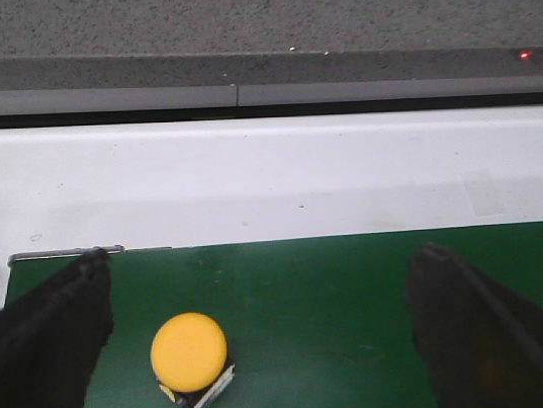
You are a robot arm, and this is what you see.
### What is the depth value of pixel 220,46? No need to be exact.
41 cm.

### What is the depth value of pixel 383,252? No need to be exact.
36 cm.

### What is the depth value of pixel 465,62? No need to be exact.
44 cm.

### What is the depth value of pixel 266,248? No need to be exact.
36 cm.

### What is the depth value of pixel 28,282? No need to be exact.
34 cm.

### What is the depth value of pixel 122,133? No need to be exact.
48 cm.

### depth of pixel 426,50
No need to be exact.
42 cm.

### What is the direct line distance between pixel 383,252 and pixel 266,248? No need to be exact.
8 cm.

